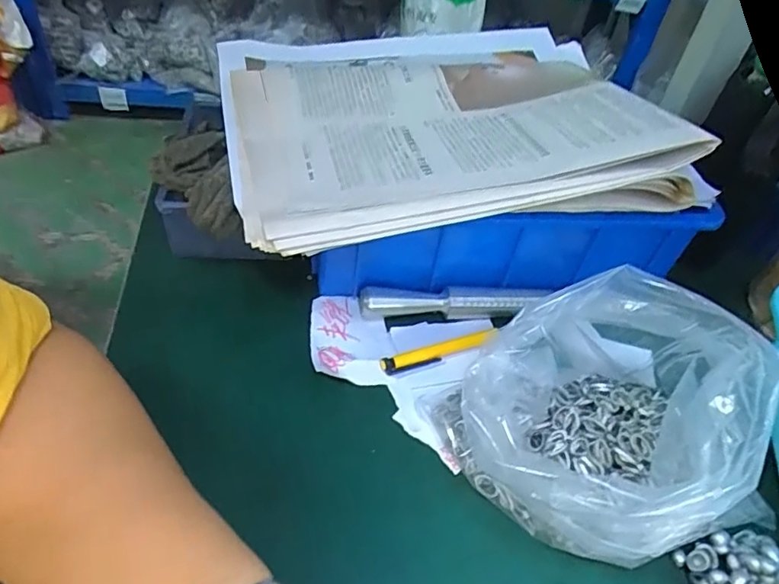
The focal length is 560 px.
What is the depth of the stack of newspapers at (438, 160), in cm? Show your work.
Edges: (229, 160), (718, 139)
Real size ≈ 35.1 cm
Apparent size = √((718 − 229)² + (160 − 139)²) = 489 px
Distance from the camera = focal length × real size / apparent size = 560 × 35.1 / 489 = 40.2 cm
